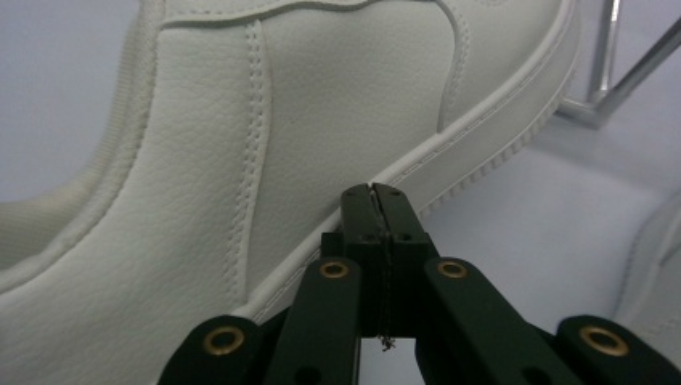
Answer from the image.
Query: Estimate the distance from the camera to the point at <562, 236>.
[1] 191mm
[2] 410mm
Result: [1]
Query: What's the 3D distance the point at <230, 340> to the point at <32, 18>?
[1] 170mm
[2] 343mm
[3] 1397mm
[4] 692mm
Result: [2]
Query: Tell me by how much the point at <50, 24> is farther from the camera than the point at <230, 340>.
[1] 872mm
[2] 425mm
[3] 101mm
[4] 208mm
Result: [4]
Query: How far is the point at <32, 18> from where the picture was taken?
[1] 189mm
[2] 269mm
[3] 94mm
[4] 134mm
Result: [2]
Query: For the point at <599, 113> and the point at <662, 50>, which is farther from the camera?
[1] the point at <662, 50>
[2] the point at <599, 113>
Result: [2]
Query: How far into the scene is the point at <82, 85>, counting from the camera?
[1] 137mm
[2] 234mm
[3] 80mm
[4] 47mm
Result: [2]
